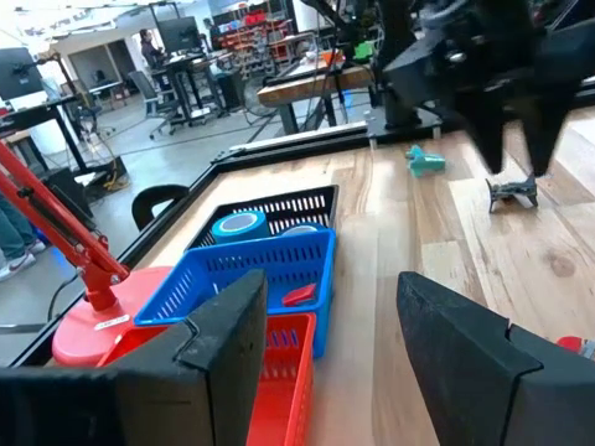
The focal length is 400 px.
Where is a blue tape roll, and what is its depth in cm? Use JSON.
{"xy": [242, 227], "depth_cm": 43.7}
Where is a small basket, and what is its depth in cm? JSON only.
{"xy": [303, 206], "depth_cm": 48.6}
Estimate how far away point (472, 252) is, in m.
0.389
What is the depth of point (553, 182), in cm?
46.5
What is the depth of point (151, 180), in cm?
407.8
